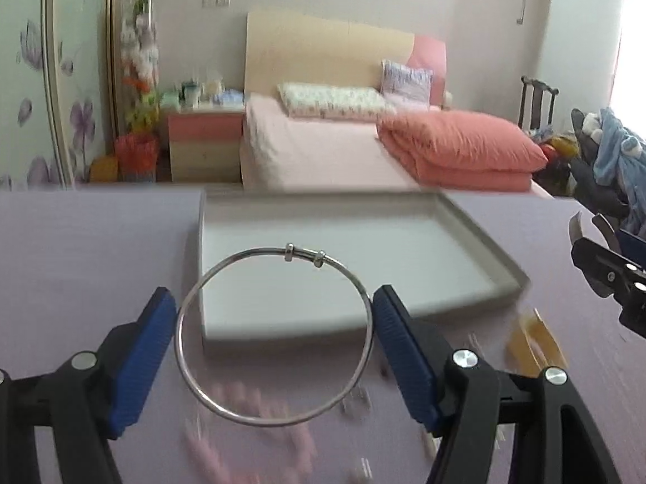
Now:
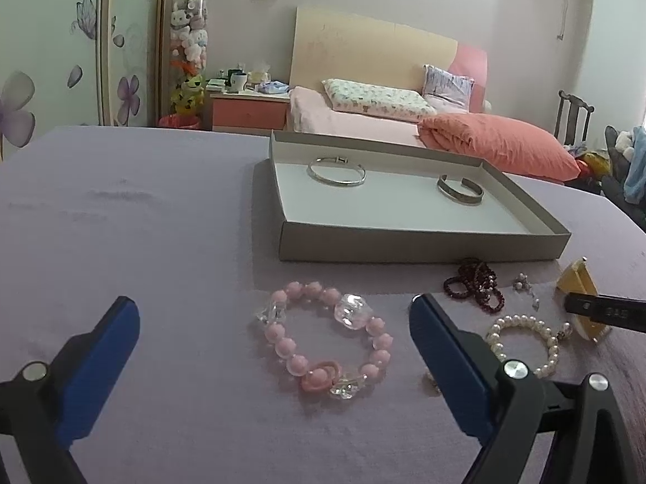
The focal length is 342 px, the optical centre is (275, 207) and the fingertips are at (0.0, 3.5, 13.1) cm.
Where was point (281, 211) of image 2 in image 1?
[202, 324]
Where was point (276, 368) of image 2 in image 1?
[204, 479]
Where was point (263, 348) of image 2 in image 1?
[191, 460]
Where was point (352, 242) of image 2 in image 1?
[272, 338]
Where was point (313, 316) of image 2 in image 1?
[236, 423]
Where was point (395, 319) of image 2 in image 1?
[322, 418]
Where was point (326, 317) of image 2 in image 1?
[250, 424]
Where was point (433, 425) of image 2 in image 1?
out of view
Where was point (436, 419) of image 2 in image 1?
out of view
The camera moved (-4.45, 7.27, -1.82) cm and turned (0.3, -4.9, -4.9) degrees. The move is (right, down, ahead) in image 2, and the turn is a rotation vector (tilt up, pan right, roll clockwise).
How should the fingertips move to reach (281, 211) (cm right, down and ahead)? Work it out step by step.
Same point in image 1: (202, 324)
Lens distortion: small
Corrected for the turn = (202, 324) rotated by (-0.3, 4.9, 4.9) degrees = (222, 319)
Shift in y = 319 - 211 = 108 px
Pixels from centre = 319 - 207 = 112 px
Depth = (focal length * move down - pixels from centre * move ahead) / shift = (342 * 7.27 - 112 * (-1.82)) / 108 = (2486.34 - (-203.84)) / 108 = 2690.18 / 108 = 24.9 cm
Right of the camera = (x - centre x) * depth / focal length = (281 - 275) * 24.9 / 342 = 0.4 cm
Down from the camera = (y - centre y) * depth / focal length = (211 - 207) * 24.9 / 342 = 0.3 cm
Offset = (right, down, depth) - fingertips = (0.4, 0.3, 24.9) - (0.0, 3.5, 13.1) = (0.4, -3.2, 11.8) cm
Is that point where the fingertips would close? no
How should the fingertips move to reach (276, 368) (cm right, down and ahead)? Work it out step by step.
Same point in image 1: (204, 479)
Lens distortion: too large to triangulate
Depth ~ 17.6 cm
Right of the camera ~ 0.1 cm
Down from the camera ~ 9.0 cm
Offset = (right, down, depth) - fingertips = (0.1, 9.0, 17.6) - (0.0, 3.5, 13.1) = (0.1, 5.5, 4.5) cm
Is that point where the fingertips would close? no
